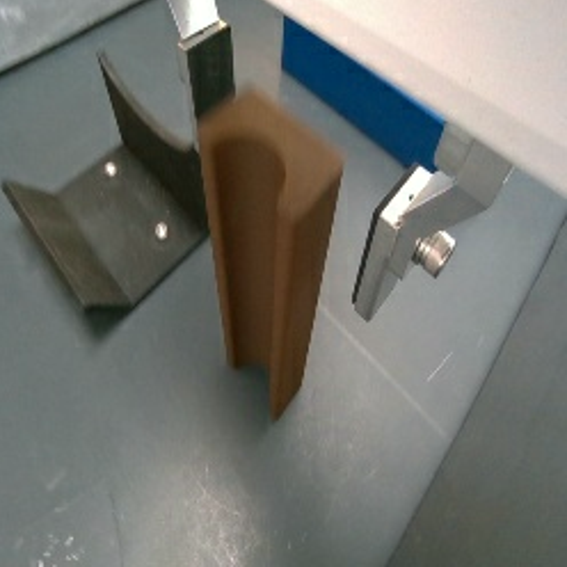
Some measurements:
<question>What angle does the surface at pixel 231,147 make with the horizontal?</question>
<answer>89 deg.</answer>
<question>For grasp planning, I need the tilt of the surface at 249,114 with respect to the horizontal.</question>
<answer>0 deg.</answer>
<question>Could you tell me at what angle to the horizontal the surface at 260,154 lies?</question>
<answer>89 deg.</answer>
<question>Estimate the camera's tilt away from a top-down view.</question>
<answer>33 deg.</answer>
